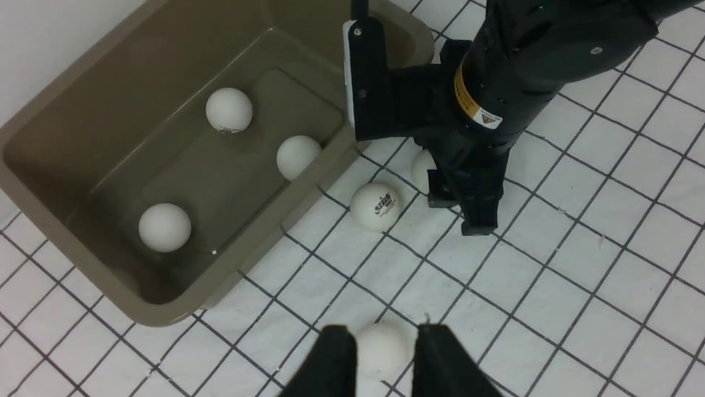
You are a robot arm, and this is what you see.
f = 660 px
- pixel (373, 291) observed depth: 0.511 m.
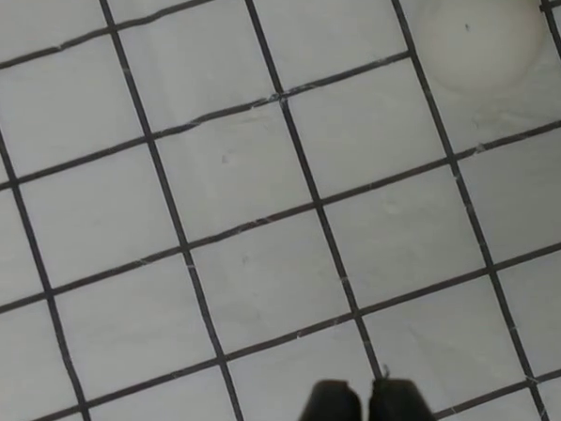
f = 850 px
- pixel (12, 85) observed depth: 0.297 m.
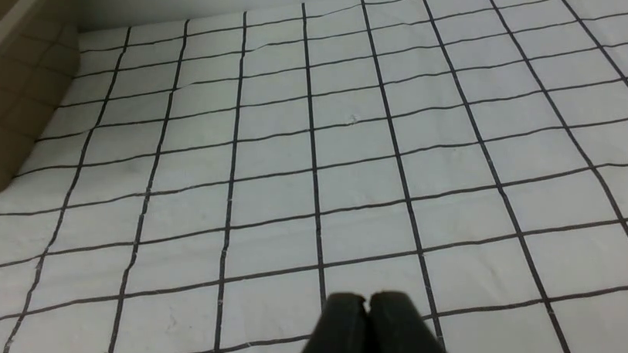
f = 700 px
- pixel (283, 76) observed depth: 0.489 m.
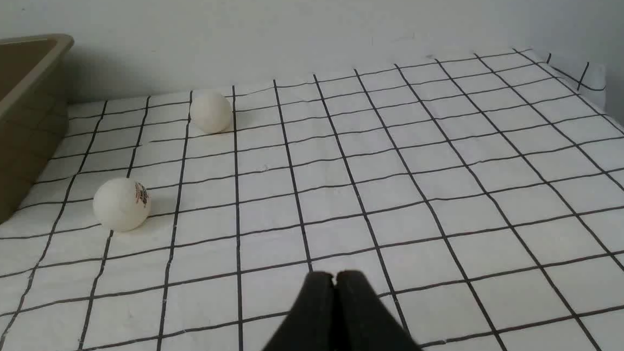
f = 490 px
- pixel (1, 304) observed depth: 0.332 m.
